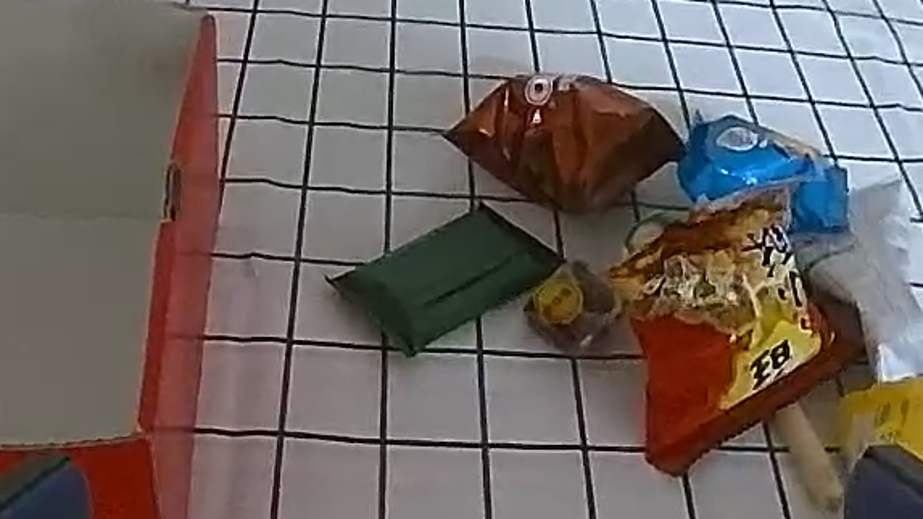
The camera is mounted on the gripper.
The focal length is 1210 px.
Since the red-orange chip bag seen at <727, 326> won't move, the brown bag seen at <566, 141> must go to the right in the image to meet it.
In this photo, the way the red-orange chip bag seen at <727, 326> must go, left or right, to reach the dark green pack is left.
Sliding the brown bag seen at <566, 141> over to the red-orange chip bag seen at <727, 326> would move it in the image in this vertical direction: down.
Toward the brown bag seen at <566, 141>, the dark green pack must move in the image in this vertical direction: up.
